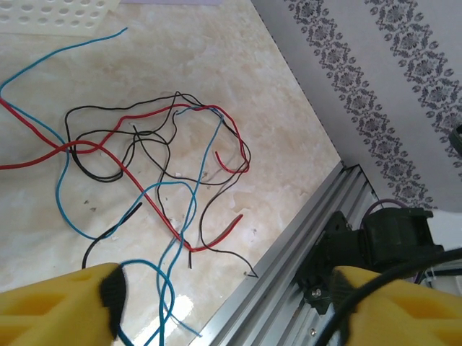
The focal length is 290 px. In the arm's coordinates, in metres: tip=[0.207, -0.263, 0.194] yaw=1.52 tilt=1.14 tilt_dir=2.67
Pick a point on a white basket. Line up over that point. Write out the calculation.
White basket: pixel (37, 17)
Going straight down, the gripper lands at: (69, 309)
Gap right in the picture ≈ -0.097 m
Gap up in the picture ≈ 0.224 m
Picture right, in the arm's axes = (cos(yaw), sin(yaw)) = (cos(1.52), sin(1.52)) = (0.051, 0.999)
Picture up, in the arm's axes = (-sin(yaw), cos(yaw)) = (-0.999, 0.051)
Move = gap right × picture right + gap up × picture up = -0.097 × (0.051, 0.999) + 0.224 × (-0.999, 0.051) = (-0.229, -0.085) m
New position = tip + move = (0.207, -0.263) + (-0.229, -0.085) = (-0.022, -0.348) m
Length of the move = √((-0.229)² + (-0.085)²) = 0.244 m
Lined up before the move (within 0.02 m)? 0.244 ≥ 0.02, so no
